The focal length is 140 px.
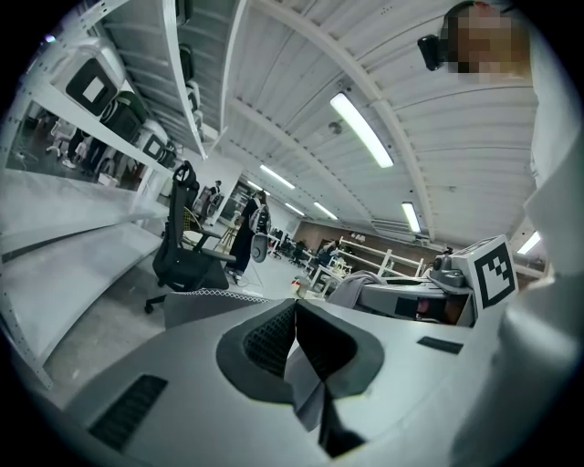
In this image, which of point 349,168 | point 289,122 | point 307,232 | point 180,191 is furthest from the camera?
point 307,232

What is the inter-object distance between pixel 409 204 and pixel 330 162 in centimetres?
185.8

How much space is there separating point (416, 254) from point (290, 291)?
381.5cm

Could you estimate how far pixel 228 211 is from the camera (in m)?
4.860

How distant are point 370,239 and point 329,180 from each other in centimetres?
260.1

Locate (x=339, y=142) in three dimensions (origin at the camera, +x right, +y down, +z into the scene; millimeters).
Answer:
(829, -1616, 2175)

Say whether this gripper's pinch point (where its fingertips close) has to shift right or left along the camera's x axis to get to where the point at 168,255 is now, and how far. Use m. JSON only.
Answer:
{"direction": "left", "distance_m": 0.815}

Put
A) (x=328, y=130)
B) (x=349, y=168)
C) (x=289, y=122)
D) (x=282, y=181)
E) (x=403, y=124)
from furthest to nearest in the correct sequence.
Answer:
(x=282, y=181)
(x=349, y=168)
(x=289, y=122)
(x=328, y=130)
(x=403, y=124)

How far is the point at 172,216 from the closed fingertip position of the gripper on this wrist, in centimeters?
91.1

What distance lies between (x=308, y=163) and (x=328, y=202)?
6.842ft

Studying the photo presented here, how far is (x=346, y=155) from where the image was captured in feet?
7.898

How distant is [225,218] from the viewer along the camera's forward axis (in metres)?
4.836

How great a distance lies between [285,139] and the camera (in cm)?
253.6

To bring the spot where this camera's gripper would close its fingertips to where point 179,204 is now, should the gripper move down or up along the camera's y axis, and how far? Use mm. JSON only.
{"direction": "up", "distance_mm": 231}

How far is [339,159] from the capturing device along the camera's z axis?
259.5cm

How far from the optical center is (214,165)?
4.300m

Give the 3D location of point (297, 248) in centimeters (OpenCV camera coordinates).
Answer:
(13.1, 56.1, 458.1)

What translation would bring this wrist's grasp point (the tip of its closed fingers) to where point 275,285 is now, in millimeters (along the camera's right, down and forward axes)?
(-387, 1015, 2536)

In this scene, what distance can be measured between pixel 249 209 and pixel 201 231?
3.350ft

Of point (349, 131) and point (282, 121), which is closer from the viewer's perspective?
point (349, 131)

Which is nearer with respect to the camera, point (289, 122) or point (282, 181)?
point (289, 122)

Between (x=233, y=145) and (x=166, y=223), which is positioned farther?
(x=233, y=145)

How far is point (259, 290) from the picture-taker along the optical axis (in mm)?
2136

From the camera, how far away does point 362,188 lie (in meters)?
3.135

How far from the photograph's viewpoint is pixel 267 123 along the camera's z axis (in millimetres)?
2314

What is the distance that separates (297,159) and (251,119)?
1436 mm

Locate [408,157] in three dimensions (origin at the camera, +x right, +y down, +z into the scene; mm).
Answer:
(1586, -1038, 1451)
